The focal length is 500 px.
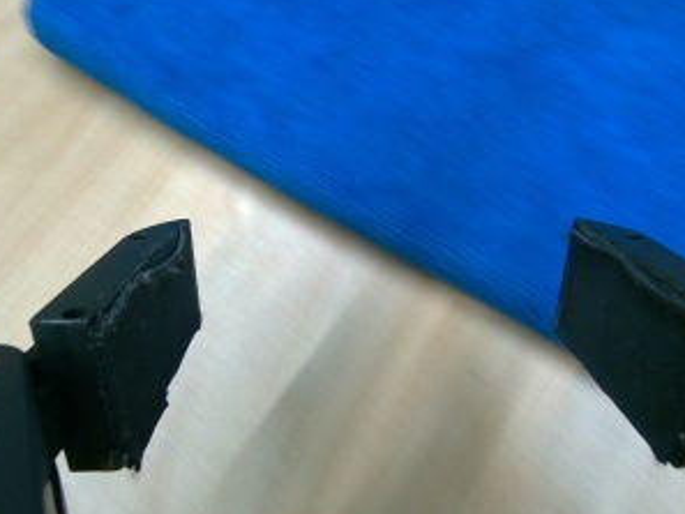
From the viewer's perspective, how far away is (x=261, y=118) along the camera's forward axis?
15.8 centimetres

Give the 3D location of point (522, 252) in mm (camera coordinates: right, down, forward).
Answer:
(45, -1, 125)

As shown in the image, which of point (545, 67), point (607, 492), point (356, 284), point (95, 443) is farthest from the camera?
point (545, 67)

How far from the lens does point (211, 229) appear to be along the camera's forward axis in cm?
15.0

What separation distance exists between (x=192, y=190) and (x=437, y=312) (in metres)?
0.083

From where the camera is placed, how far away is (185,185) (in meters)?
0.157

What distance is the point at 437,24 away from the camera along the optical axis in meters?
0.171

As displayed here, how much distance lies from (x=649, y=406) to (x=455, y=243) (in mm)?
67

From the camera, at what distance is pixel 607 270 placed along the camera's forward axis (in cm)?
8.4

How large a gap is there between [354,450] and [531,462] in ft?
0.138

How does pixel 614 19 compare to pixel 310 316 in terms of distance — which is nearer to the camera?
pixel 310 316

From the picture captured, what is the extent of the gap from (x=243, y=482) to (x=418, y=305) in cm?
6.3

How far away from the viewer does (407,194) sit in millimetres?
142

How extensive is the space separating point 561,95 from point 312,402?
4.76 inches

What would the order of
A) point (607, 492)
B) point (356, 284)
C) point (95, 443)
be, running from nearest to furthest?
point (95, 443)
point (607, 492)
point (356, 284)

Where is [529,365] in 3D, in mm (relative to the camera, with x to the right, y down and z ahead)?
(48, 28, 126)

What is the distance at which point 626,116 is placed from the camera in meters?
0.154

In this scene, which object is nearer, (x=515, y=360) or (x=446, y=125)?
(x=515, y=360)

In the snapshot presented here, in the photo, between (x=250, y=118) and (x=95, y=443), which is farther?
(x=250, y=118)

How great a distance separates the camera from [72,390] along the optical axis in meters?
0.069

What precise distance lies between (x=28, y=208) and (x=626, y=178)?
18.0cm

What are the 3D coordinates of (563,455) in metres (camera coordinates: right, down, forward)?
(0.052, 0.047, 0.117)

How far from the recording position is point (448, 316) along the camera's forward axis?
0.133 metres
